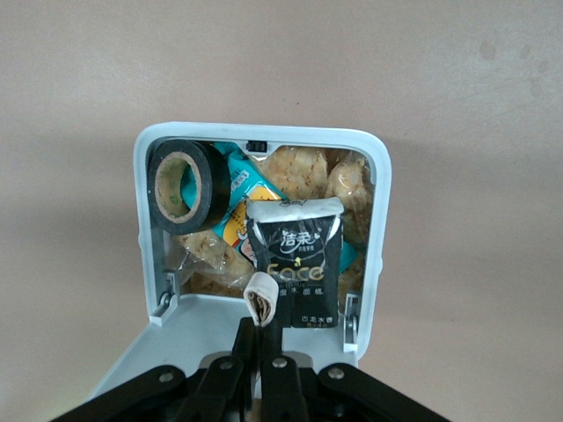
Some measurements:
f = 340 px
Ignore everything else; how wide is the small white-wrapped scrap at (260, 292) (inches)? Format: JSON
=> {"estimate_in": 0.6}
